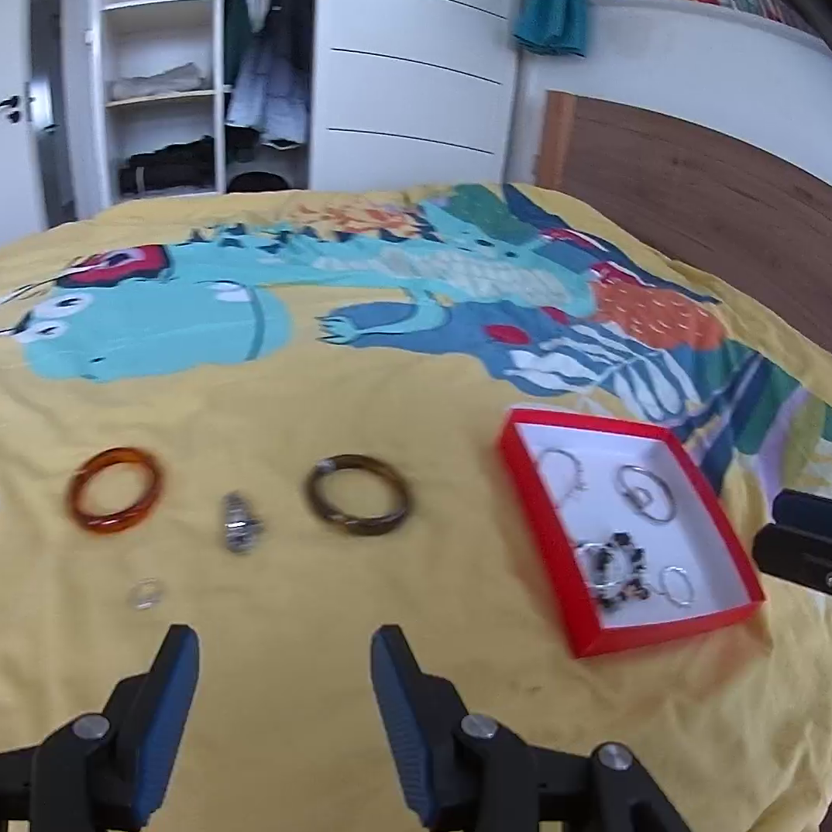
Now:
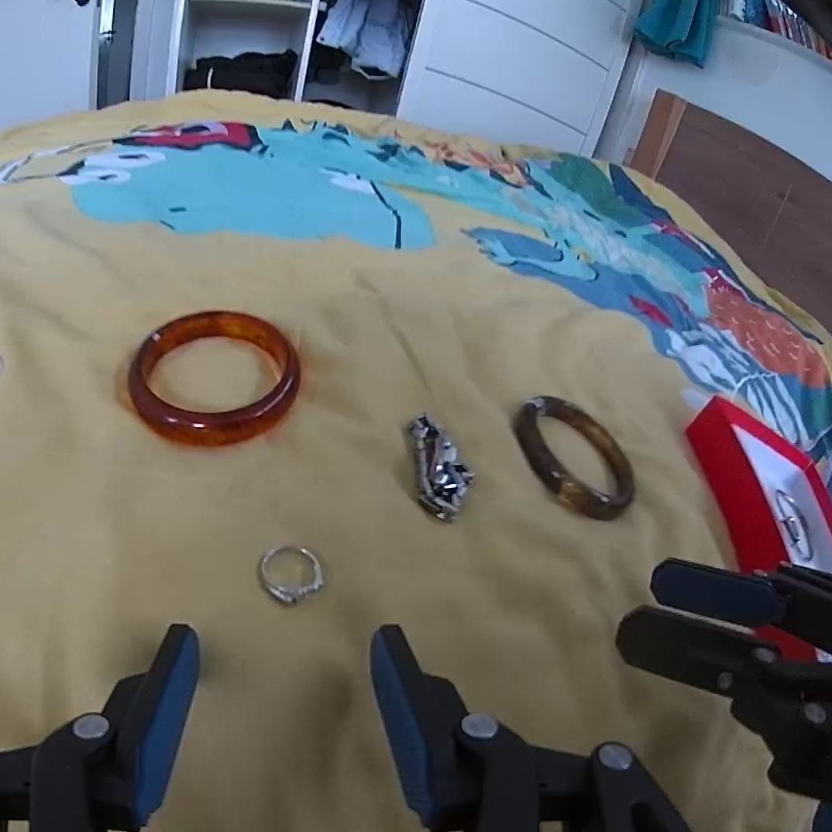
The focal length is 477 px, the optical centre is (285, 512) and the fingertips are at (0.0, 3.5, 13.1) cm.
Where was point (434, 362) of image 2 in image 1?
[250, 452]
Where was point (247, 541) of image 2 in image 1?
[130, 582]
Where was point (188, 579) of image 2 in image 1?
[103, 608]
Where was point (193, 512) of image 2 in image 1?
[105, 571]
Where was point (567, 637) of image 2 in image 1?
[324, 628]
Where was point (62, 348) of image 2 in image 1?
[30, 485]
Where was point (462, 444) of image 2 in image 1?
[260, 505]
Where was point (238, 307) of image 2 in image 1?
[126, 442]
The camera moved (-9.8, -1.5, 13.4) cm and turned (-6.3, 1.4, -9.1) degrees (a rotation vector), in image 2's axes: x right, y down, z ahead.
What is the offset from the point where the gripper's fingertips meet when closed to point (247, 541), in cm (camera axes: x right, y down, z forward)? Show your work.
Match in image 1: (130, 582)
Lens distortion: too large to triangulate
Depth by eye ~ 15.3 cm
Right of the camera = (x - centre x) * depth / focal length = (247 - 285) * 15.3 / 477 = -1.2 cm
Down from the camera = (y - centre y) * depth / focal length = (541 - 512) * 15.3 / 477 = 0.9 cm
From the fingertips = (right, down, depth) - fingertips = (-1.2, 0.9, 15.3) - (0.0, 3.5, 13.1) = (-1.2, -2.6, 2.2) cm
Would the fingertips close on that exact spot? no
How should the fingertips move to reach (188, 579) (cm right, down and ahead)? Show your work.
Match in image 1: (103, 608)
Lens distortion: too large to triangulate
Depth by eye ~ 14.1 cm
Right of the camera = (x - centre x) * depth / focal length = (188 - 285) * 14.1 / 477 = -2.9 cm
Down from the camera = (y - centre y) * depth / focal length = (579 - 512) * 14.1 / 477 = 2.0 cm
From the fingertips = (right, down, depth) - fingertips = (-2.9, 2.0, 14.1) - (0.0, 3.5, 13.1) = (-2.9, -1.5, 1.0) cm
Would the fingertips close on that exact spot? maybe
